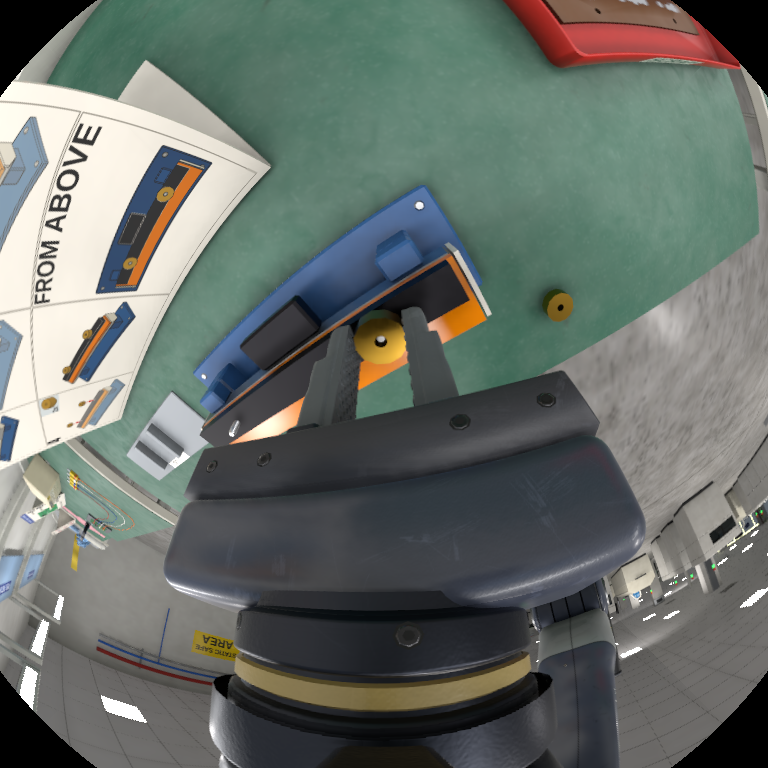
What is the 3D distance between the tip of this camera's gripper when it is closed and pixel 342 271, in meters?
0.079

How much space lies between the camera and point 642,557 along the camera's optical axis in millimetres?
6815

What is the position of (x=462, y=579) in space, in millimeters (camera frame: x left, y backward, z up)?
(-12, -36, -30)

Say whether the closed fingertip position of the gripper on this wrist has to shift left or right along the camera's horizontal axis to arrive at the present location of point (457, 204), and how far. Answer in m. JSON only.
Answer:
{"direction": "right", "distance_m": 0.055}

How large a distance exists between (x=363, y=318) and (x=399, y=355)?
0.089 ft

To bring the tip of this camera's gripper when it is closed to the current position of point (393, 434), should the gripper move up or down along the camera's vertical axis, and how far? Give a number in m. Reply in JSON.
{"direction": "down", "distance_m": 0.039}

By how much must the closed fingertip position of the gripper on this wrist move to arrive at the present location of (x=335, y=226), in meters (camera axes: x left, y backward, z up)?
(0.034, -0.035, 0.088)

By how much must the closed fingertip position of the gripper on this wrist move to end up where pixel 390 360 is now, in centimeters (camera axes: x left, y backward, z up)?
(-0.5, -0.1, -1.5)

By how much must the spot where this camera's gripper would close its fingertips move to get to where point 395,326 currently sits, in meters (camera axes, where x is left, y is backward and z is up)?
(-0.008, 0.012, 0.001)

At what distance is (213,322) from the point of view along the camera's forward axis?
234mm

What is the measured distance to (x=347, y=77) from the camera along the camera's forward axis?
0.380 ft

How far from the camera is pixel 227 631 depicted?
445.6cm

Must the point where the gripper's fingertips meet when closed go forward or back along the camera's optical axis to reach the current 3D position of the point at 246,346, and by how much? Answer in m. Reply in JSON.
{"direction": "forward", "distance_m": 0.037}

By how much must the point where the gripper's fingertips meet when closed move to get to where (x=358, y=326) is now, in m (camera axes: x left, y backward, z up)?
(0.011, 0.010, 0.002)

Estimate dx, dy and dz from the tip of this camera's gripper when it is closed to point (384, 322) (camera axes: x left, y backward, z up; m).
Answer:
(-0.002, 0.013, 0.003)

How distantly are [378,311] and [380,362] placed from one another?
27 millimetres

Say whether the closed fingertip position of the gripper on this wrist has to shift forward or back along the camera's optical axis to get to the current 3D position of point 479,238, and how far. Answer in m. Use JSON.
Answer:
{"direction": "forward", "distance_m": 0.040}

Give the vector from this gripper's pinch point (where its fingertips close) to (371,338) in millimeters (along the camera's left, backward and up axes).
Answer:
(4, 8, -4)

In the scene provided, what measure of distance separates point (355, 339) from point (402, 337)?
0.024 m

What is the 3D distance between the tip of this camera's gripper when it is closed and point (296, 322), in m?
0.062
